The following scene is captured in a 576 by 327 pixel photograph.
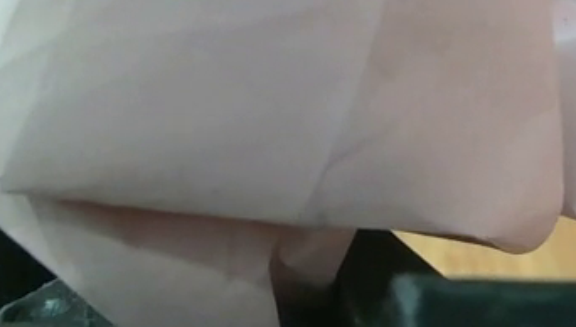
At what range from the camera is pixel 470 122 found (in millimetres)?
70

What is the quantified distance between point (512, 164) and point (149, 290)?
0.038 meters

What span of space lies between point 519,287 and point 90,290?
4.3 centimetres

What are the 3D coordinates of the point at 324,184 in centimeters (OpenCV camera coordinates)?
(0.3, 0.2, 6.6)

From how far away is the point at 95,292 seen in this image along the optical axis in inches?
2.64

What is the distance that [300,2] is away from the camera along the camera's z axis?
5.9 cm

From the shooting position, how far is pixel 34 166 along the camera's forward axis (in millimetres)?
61

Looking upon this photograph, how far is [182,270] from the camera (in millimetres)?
68

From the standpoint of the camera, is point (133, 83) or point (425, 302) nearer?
point (425, 302)

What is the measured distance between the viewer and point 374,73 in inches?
2.50

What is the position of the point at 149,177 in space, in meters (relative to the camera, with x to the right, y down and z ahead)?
(-0.012, 0.001, 0.062)

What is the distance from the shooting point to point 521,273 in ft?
1.376

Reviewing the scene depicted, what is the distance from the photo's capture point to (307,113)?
0.206 feet

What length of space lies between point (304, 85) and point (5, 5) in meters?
0.025

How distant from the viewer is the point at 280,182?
6.5cm

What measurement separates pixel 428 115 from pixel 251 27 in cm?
2.0

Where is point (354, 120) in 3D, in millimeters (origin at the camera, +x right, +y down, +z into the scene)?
(6, -4, 64)

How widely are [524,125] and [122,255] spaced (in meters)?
0.042
